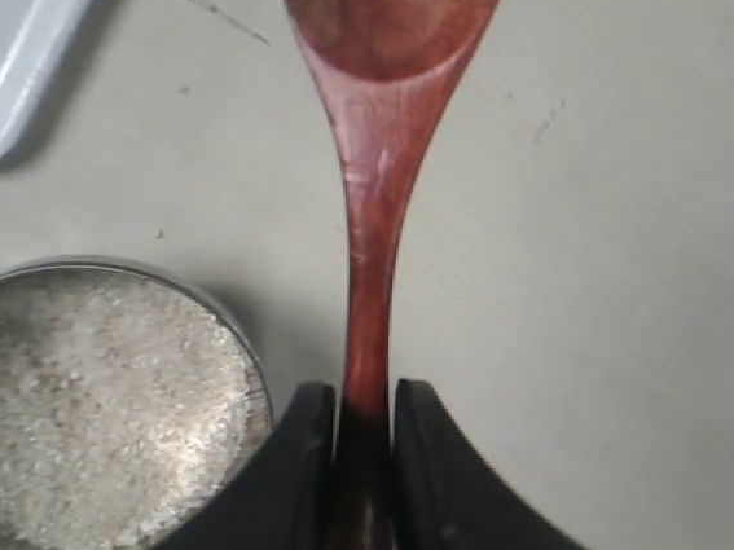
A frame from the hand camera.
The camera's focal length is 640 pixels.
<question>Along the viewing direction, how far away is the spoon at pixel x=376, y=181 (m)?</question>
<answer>Roughly 0.099 m from the viewpoint.</answer>
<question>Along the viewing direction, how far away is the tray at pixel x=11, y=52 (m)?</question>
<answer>Roughly 0.264 m from the viewpoint.</answer>
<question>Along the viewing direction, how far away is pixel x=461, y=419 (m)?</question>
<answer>Roughly 0.345 m from the viewpoint.</answer>
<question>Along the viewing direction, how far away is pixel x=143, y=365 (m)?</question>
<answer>Roughly 0.261 m from the viewpoint.</answer>
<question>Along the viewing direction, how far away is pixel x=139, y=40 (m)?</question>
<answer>Roughly 0.274 m from the viewpoint.</answer>
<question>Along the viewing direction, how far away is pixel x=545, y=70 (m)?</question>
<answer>Roughly 0.313 m from the viewpoint.</answer>
